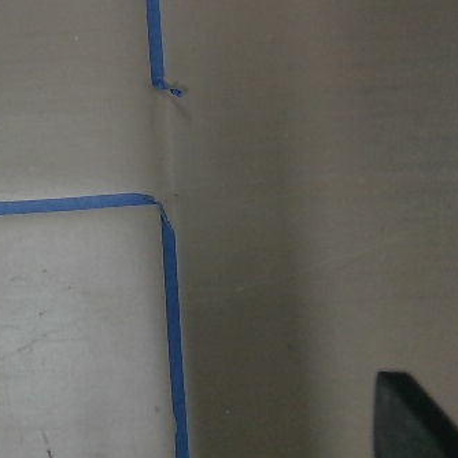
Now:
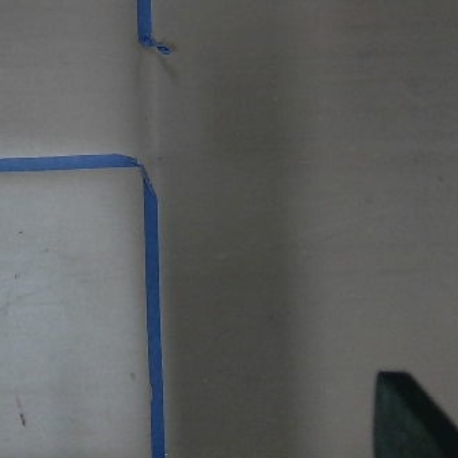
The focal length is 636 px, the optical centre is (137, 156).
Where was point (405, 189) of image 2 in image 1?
[414, 218]
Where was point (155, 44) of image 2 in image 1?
[168, 87]
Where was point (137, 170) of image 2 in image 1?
[155, 208]
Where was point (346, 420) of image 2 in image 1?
[368, 448]
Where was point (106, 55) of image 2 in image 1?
[121, 99]
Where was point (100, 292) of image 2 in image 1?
[122, 328]
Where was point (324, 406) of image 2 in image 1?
[346, 435]
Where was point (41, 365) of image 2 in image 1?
[67, 401]
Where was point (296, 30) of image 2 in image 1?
[302, 69]
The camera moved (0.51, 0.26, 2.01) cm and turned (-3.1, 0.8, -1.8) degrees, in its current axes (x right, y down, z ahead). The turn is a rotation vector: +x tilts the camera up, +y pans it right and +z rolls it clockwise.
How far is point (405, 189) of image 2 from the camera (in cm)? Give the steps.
In image 1: (414, 218)
Lens distortion: small
With the camera's turn undone = (414, 218) rotated by (3.1, -0.8, 1.8) degrees = (401, 192)
Shift in x = 401 - 405 = -4 px, too small to triangulate
Depth by eye ≈ 46.6 cm
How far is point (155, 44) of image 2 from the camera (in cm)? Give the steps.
In image 1: (168, 87)
Lens distortion: small
With the camera's turn undone = (168, 87) rotated by (3.1, -0.8, 1.8) degrees = (162, 53)
Shift in y = 53 - 44 = 9 px, too small to triangulate
Depth by eye ≈ 45.8 cm
